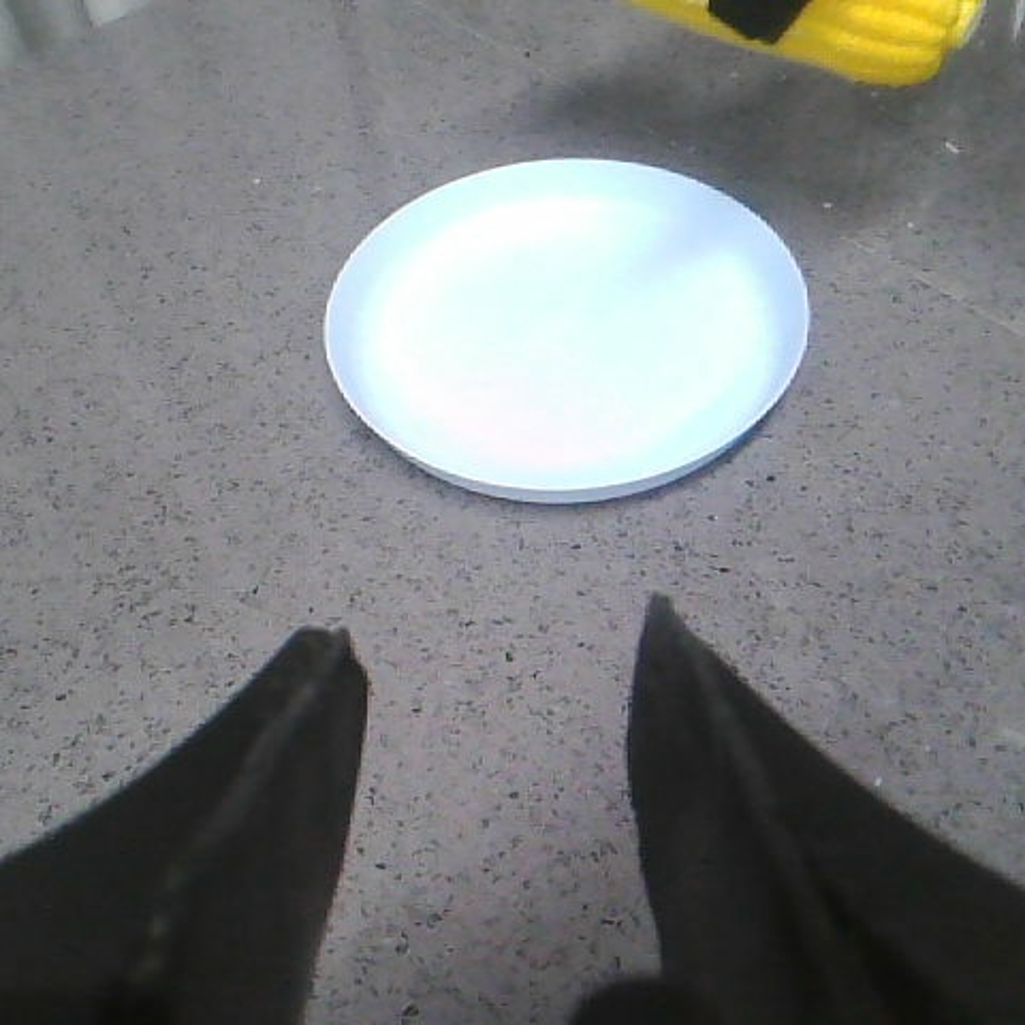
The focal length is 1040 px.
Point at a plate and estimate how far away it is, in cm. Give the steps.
Position in the image: (554, 329)
Opposite edges: (325, 332), (806, 332)
Size in the image = 806 - 325 = 481 px
True size ≈ 18.1 cm
Depth = focal length * true size / size in the image = 1040 * 18.1 / 481 = 39.1 cm
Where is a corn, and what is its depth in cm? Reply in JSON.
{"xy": [868, 41], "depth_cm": 34.9}
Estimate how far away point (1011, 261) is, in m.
0.421
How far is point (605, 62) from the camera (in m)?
0.544
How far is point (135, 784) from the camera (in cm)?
8.4
